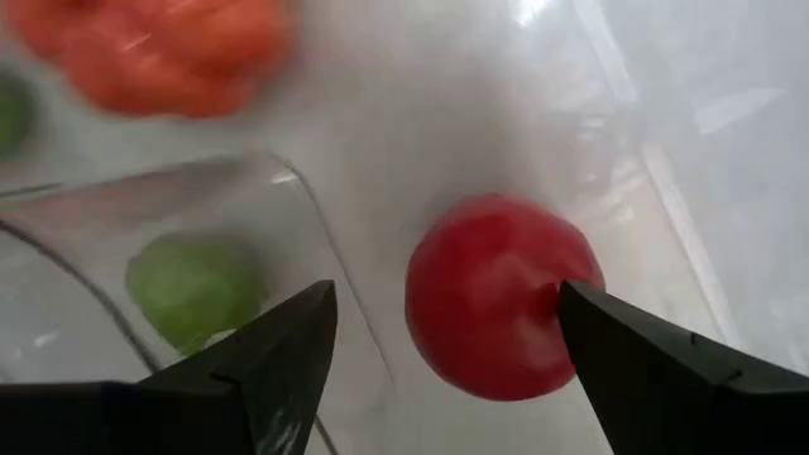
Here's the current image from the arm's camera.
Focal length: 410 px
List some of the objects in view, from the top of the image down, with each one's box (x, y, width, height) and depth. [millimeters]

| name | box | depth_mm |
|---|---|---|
| orange lumpy vegetable | [4, 0, 288, 118] | 107 |
| green fruit | [0, 70, 34, 88] | 162 |
| clear plastic container | [0, 153, 393, 301] | 215 |
| red pomegranate | [406, 195, 198, 206] | 115 |

